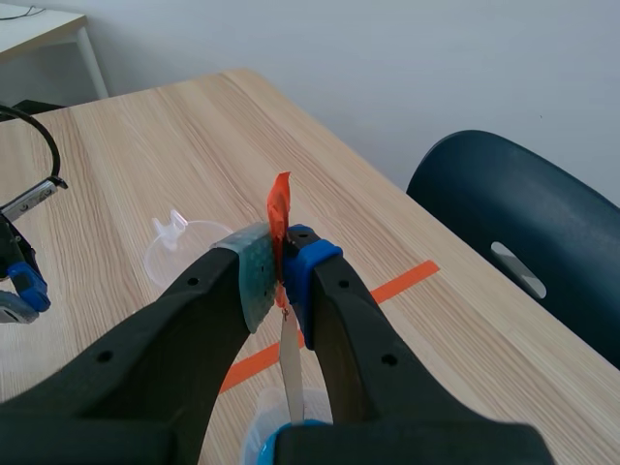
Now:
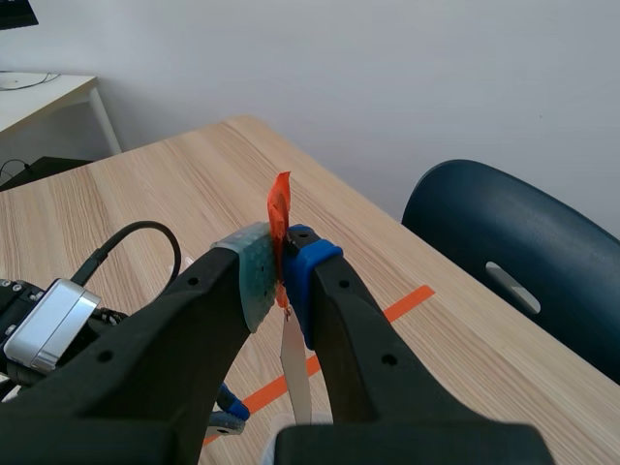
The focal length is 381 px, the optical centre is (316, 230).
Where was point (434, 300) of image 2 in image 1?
[439, 277]
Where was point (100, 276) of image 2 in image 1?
[77, 228]
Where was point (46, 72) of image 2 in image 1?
[29, 5]
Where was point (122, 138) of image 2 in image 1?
[110, 82]
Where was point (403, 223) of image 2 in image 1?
[408, 193]
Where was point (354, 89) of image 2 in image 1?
[363, 50]
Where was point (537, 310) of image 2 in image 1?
[542, 294]
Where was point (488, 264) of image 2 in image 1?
[494, 244]
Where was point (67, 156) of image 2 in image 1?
[50, 100]
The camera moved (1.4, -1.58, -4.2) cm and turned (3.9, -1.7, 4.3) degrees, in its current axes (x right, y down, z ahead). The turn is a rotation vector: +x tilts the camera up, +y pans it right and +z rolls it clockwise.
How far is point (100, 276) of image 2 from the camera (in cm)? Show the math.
In image 1: (77, 228)
Lens distortion: small
Without the rotation = (77, 228) rotated by (-3.9, 1.7, -4.3) degrees = (93, 271)
Shift in x = 93 - 100 = -7 px, too small to triangulate
Depth by eye ≈ 56.9 cm
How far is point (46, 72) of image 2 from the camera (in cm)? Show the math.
In image 1: (29, 5)
Lens distortion: small
Without the rotation = (29, 5) rotated by (-3.9, 1.7, -4.3) degrees = (42, 63)
Shift in y = 63 - 72 = -9 px, too small to triangulate
Depth by eye ≈ 123.3 cm
